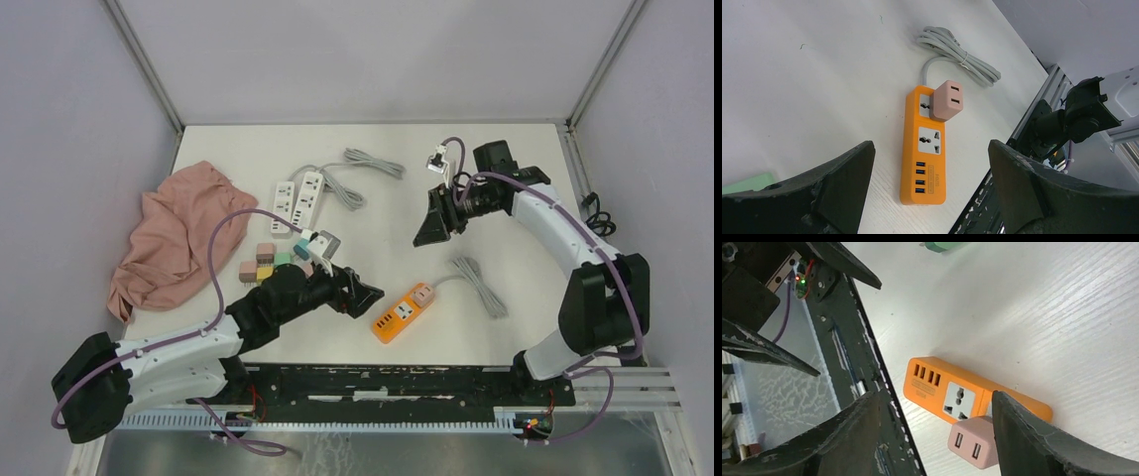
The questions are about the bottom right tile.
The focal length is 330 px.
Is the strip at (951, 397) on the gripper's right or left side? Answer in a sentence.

To bring the tool in line with the strip at (951, 397), nudge it right.

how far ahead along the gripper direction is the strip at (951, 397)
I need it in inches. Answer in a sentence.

The axial distance from the jaws to the strip at (951, 397) is 3.8in.

